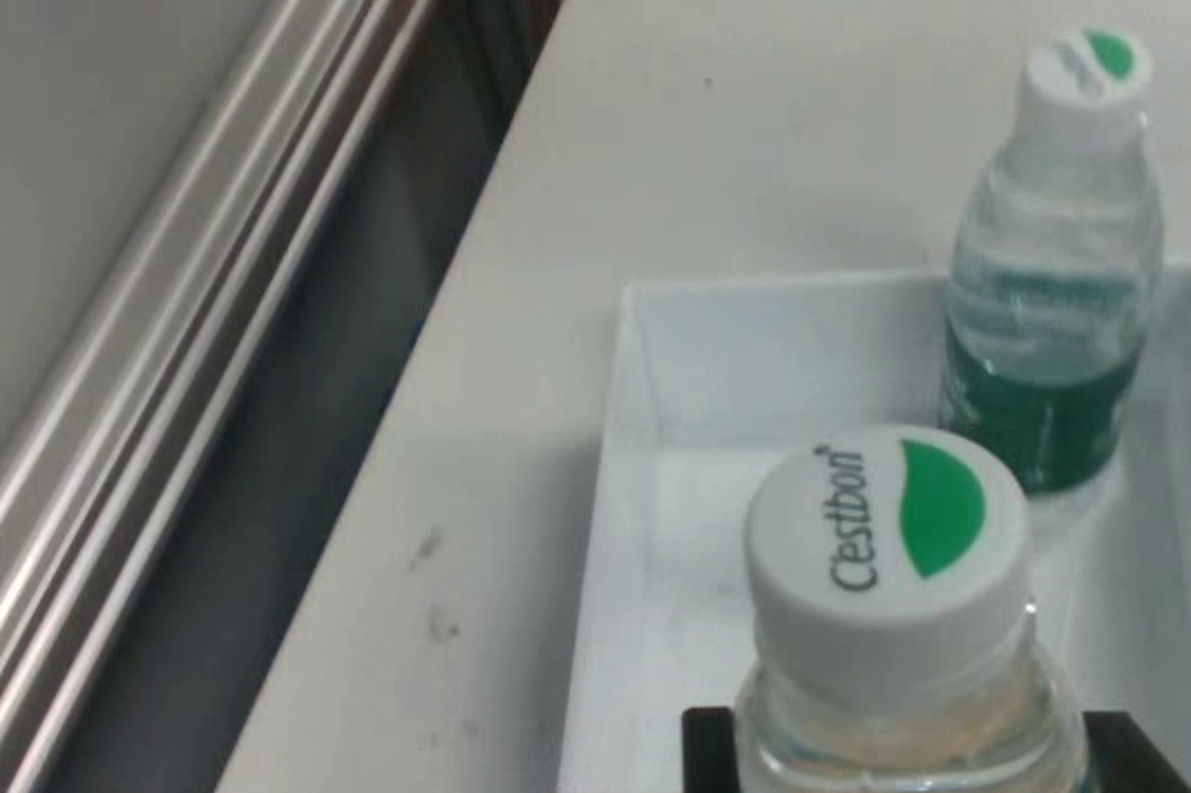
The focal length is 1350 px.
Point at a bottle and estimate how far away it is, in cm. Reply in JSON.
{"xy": [1055, 266], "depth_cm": 37.8}
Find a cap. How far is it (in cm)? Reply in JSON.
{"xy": [1087, 79], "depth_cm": 34.2}
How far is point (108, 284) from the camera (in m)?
0.694
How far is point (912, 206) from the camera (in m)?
0.587
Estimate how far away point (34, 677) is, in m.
0.585
